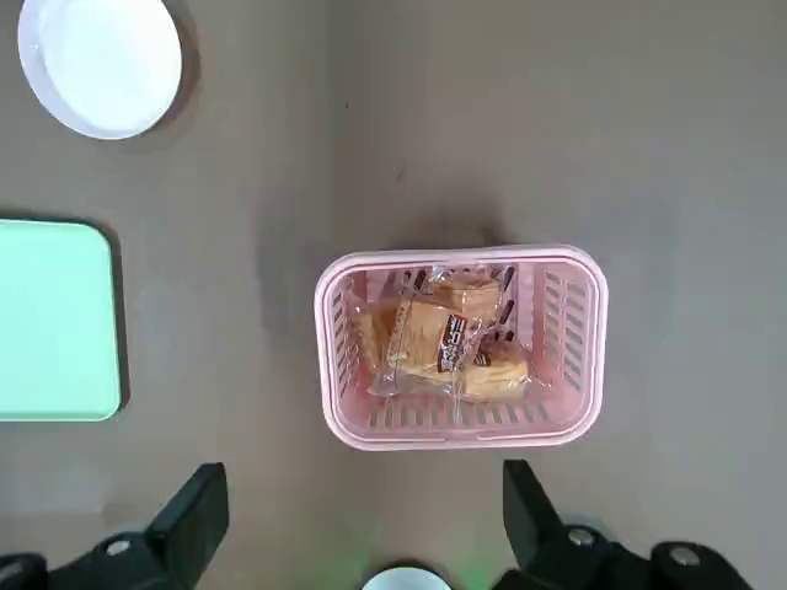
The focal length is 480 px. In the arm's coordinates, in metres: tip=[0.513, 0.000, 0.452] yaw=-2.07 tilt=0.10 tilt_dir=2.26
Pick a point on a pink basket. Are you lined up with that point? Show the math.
Pink basket: at (556, 289)
Where the gripper would land: (402, 266)
Gap right in the image ~ 0.172 m
Gap up in the image ~ -0.018 m
Image right, in the arm's axes = (cos(yaw), sin(yaw)) = (cos(-2.07), sin(-2.07)) = (-0.479, -0.878)
Image up, in the arm's axes = (-sin(yaw), cos(yaw)) = (0.878, -0.479)
Move = gap right * image right + gap up * image up = 0.172 * (-0.479, -0.878) + (-0.018) * (0.878, -0.479) = (-0.098, -0.142) m
New position = tip + move = (0.513, 0.000) + (-0.098, -0.142) = (0.415, -0.142) m
Distance to move = sqrt((-0.098)**2 + (-0.142)**2) = 0.173 m
Lined up (within 0.02 m)? 0.173 >= 0.02, so no
